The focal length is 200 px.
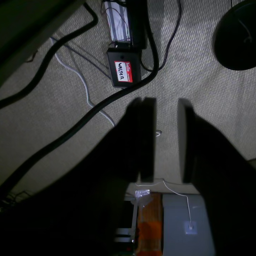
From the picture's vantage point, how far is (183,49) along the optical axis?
42.4cm

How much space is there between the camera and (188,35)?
40.3 centimetres

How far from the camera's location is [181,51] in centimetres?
42.8

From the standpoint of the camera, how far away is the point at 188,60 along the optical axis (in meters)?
0.441

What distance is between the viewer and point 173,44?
0.422 meters

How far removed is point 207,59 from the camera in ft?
1.409
